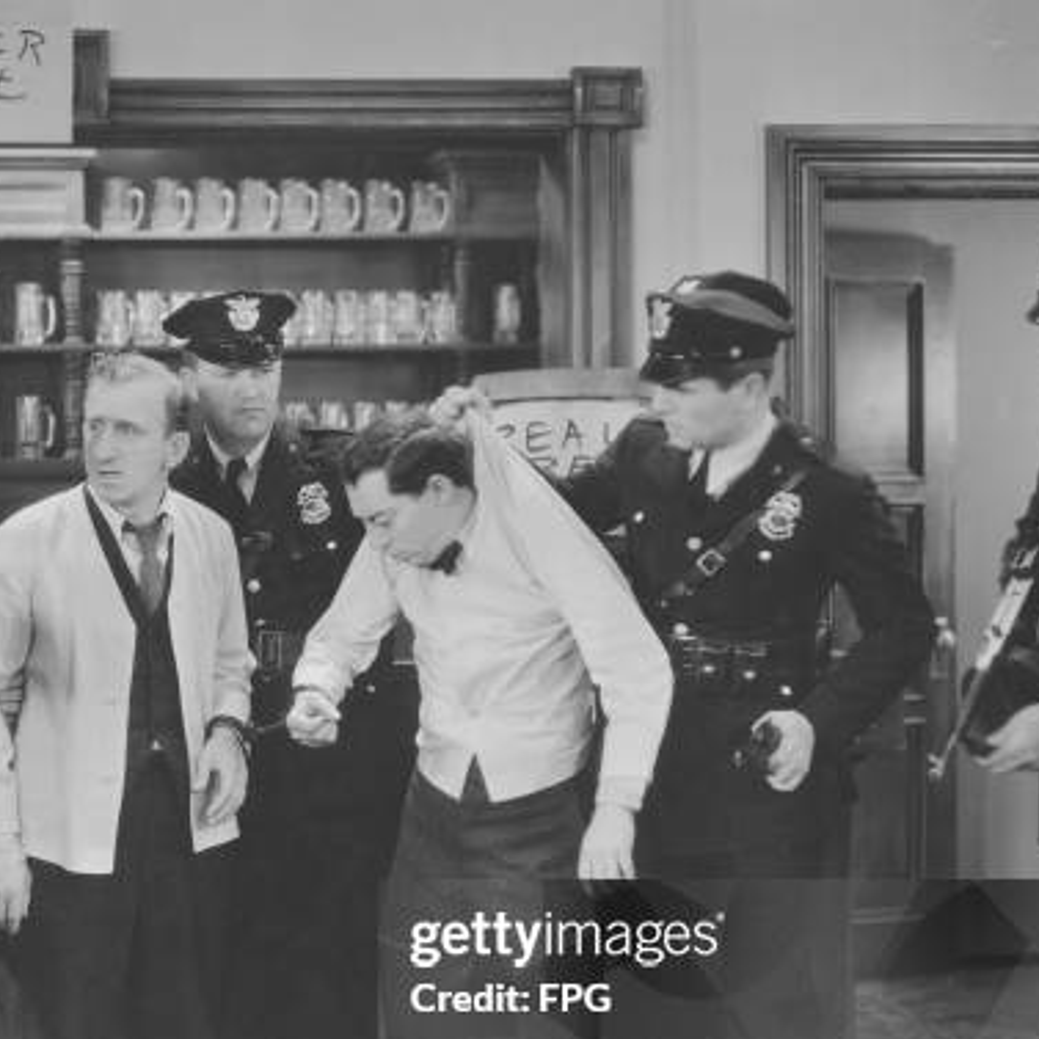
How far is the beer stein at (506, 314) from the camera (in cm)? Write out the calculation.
Opposite edges: (508, 282), (506, 346)
Physical span ≈ 16.2 cm
Apparent span = √((508 − 506)² + (346 − 282)²) = 64 px
Focal length ≈ 2190 px
Depth = focal length × physical span ÷ apparent span = 2190 × 16.2 ÷ 64 = 554.3 cm
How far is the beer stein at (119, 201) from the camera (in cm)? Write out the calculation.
Opposite edges: (122, 176), (122, 233)
Physical span ≈ 14.4 cm
Apparent span = 233 − 176 = 57 px
Depth = focal length × physical span ÷ apparent span = 2190 × 14.4 ÷ 57 = 553.3 cm
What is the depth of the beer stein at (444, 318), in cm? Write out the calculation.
Opposite edges: (441, 289), (441, 346)
Physical span ≈ 14.4 cm
Apparent span = 346 − 289 = 57 px
Depth = focal length × physical span ÷ apparent span = 2190 × 14.4 ÷ 57 = 553.3 cm
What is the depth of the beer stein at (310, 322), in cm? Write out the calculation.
Opposite edges: (310, 289), (310, 347)
Physical span ≈ 14.7 cm
Apparent span = 347 − 289 = 58 px
Depth = focal length × physical span ÷ apparent span = 2190 × 14.7 ÷ 58 = 555.1 cm
